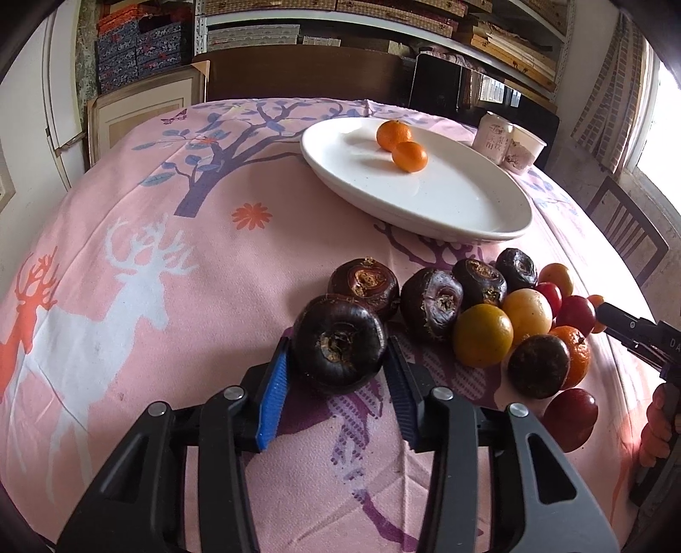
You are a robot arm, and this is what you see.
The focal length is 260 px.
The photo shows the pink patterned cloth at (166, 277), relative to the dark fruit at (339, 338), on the left.
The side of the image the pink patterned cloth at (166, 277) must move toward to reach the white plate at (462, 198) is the right.
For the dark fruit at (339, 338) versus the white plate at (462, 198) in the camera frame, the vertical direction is down.
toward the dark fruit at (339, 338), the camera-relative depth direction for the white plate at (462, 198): closer
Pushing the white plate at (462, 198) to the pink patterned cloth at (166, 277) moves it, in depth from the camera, closer
